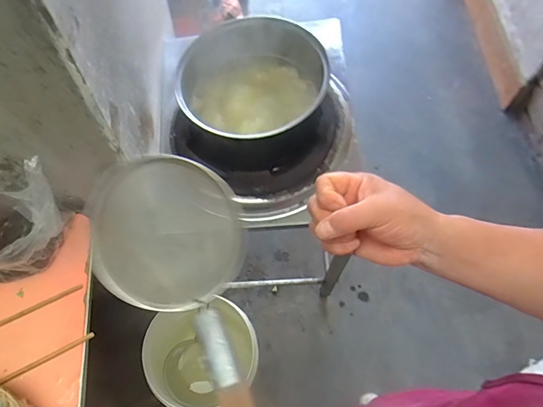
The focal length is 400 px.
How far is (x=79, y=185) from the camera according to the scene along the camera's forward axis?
2.258 ft

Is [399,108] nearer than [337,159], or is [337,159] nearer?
[337,159]

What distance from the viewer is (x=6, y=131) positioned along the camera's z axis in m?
0.550

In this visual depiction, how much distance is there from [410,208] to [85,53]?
43.8cm

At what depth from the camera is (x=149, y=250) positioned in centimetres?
51.7

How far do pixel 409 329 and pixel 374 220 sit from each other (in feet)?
3.640

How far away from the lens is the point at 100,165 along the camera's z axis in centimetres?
64.4

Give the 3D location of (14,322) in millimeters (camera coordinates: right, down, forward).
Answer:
(-455, 210, 635)

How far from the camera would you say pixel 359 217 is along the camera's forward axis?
352 millimetres

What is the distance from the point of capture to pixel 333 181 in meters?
0.380

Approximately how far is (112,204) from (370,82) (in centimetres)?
154.9

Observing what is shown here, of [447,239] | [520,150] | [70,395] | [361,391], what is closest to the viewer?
[447,239]

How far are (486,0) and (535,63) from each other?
0.440 m

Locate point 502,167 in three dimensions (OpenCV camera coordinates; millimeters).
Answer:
(866, -122, 1659)

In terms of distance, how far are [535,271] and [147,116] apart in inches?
26.93

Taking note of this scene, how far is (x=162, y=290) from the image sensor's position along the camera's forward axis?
1.652 feet

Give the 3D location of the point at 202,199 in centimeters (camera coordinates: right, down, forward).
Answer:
(-9.3, -0.3, 52.5)

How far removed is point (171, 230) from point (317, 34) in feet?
2.327

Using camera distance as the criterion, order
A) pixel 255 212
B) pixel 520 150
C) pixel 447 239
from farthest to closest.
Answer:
pixel 520 150
pixel 255 212
pixel 447 239

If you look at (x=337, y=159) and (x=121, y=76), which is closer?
(x=121, y=76)

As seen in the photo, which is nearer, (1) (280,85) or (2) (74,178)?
(2) (74,178)

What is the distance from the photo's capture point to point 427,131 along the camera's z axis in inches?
68.72

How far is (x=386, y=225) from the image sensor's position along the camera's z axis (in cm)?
35.3
